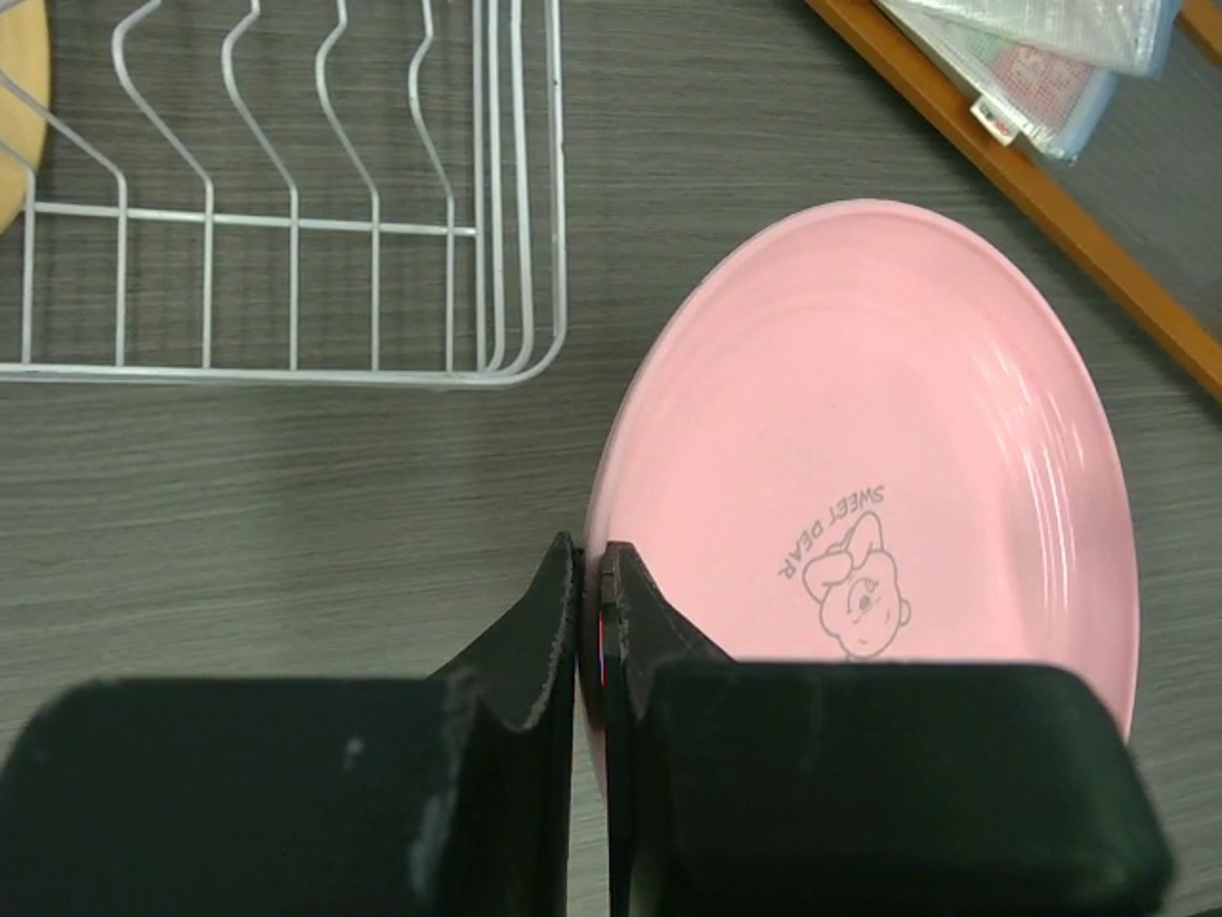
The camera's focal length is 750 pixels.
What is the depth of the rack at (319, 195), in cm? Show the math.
True span ≈ 20.7 cm
Opposite edges: (25, 193), (564, 193)
Span in the image = 564 - 25 = 539 px
Distance = focal length * true span / span in the image = 750 * 20.7 / 539 = 28.8 cm
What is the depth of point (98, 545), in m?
0.283
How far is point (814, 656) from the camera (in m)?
0.192
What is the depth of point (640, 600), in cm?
10.6
